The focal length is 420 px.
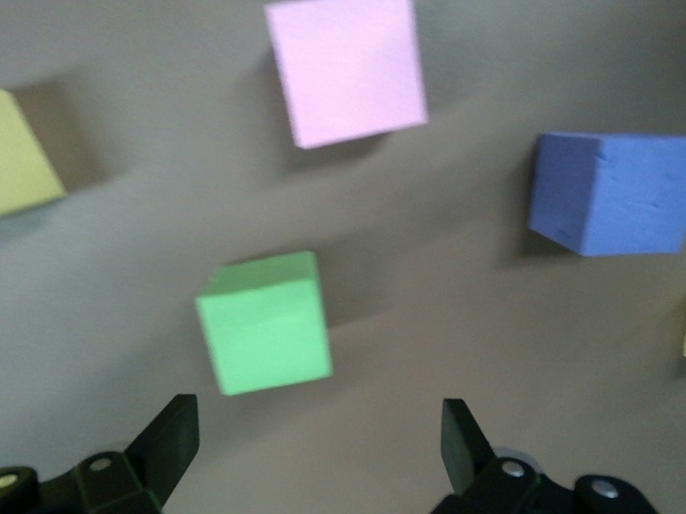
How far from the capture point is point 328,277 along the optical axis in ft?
0.916

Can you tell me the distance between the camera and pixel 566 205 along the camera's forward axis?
0.779 feet

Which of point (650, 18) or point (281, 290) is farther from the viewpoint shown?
point (650, 18)

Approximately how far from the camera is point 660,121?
26.8 cm

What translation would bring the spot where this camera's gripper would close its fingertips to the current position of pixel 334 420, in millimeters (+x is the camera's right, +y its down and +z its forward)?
(2, 58, 151)

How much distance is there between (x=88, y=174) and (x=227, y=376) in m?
0.145

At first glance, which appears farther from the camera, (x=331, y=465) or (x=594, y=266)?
(x=331, y=465)

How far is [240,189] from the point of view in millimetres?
255

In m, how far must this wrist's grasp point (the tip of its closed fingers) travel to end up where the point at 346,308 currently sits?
0.127

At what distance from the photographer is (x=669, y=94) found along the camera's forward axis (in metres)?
0.262

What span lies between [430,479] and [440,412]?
0.067 m

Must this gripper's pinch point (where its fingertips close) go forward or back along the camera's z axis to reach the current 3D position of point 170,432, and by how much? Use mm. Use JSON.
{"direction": "back", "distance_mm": 37}

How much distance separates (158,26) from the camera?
0.224 m

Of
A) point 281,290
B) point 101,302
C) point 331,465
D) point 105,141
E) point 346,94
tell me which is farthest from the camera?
point 331,465

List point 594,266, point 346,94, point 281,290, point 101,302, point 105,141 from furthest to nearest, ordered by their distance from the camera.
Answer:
point 594,266
point 101,302
point 105,141
point 281,290
point 346,94

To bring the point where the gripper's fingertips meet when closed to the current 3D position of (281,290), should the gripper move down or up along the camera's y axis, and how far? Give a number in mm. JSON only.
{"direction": "up", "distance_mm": 47}

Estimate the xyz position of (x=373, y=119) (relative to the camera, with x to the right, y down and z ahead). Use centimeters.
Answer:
(1.3, -6.6, 19.1)

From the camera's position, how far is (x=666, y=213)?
22.3 centimetres

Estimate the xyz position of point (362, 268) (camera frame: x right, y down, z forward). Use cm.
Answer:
(1.1, 0.4, 27.9)

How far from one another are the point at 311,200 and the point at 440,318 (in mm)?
123

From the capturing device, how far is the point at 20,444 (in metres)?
0.296

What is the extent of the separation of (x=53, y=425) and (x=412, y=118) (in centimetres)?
31.8

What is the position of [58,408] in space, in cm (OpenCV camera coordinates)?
(-20.2, 10.3, 28.9)

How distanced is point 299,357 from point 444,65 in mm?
188

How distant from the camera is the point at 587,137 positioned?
0.734ft

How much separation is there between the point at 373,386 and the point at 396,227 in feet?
0.398

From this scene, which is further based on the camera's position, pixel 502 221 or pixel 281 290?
pixel 502 221
